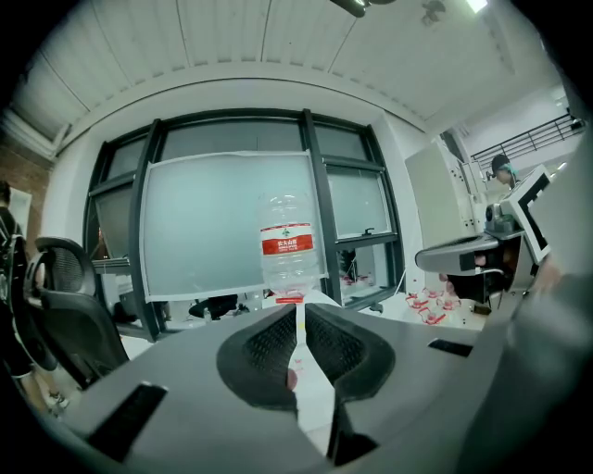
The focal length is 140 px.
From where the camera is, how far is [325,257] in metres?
1.145

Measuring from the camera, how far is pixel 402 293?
1297 mm

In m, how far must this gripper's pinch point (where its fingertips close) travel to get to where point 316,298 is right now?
0.484

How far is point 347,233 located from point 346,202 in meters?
0.314

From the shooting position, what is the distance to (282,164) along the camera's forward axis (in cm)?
118.6

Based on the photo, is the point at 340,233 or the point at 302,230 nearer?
the point at 302,230

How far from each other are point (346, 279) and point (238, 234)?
4.199ft

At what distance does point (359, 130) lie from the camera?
153.0 centimetres

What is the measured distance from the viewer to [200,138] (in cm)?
106.1

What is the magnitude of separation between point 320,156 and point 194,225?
123.9cm

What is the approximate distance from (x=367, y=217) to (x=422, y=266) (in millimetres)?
1366

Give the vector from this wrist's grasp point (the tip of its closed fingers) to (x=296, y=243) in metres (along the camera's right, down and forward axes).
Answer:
(-0.009, -0.027, 0.375)

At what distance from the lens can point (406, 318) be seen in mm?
830

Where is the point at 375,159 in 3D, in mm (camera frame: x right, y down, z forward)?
(1009, -965, 1511)

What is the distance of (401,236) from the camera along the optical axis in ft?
4.398

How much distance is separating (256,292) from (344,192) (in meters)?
1.241

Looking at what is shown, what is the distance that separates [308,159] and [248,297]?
1402 mm

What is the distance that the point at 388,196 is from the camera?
1403mm

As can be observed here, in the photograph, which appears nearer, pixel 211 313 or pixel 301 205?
pixel 301 205

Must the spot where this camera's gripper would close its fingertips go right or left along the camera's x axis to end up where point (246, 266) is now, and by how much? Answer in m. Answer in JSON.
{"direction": "left", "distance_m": 0.388}

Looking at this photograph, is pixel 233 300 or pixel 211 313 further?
pixel 233 300

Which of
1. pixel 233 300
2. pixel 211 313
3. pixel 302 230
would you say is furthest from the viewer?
pixel 233 300

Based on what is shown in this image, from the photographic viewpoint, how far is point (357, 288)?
5.239 ft

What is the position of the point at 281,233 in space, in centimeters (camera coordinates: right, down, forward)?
(-5.3, -0.6, 48.2)

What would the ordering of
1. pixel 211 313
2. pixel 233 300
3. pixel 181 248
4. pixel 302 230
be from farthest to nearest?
pixel 233 300 > pixel 211 313 > pixel 181 248 > pixel 302 230

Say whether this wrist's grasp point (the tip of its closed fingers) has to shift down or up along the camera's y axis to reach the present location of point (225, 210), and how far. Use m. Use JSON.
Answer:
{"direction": "up", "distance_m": 0.248}

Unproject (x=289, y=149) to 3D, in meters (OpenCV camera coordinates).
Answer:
(-0.069, -0.878, 1.293)
